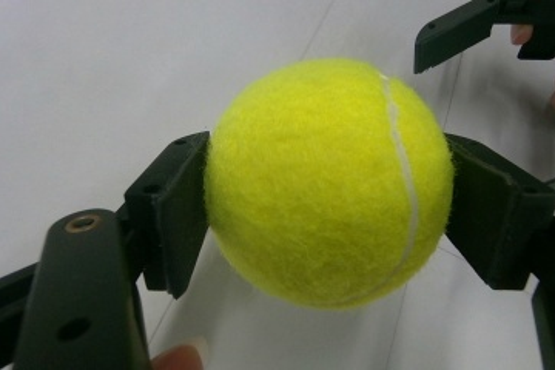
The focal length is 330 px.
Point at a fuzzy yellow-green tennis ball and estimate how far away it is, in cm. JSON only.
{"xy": [329, 171], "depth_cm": 7.6}
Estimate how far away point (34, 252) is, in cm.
11.9
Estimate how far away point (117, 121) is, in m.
0.144
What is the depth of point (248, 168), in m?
0.082
